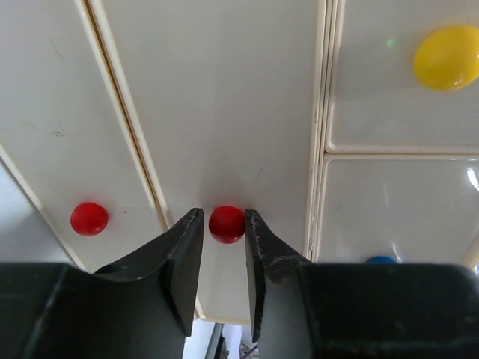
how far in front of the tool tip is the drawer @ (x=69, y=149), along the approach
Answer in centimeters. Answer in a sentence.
Counting only the direction the gripper points, the drawer @ (x=69, y=149) is ahead of the jaw tips by 1.9 centimeters.
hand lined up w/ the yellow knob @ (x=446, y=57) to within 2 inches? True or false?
false
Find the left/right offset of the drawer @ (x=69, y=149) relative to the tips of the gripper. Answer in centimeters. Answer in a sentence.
Measured left/right from the fingertips, the drawer @ (x=69, y=149) sits 7.4 centimeters to the left.
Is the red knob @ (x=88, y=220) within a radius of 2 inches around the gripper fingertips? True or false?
false
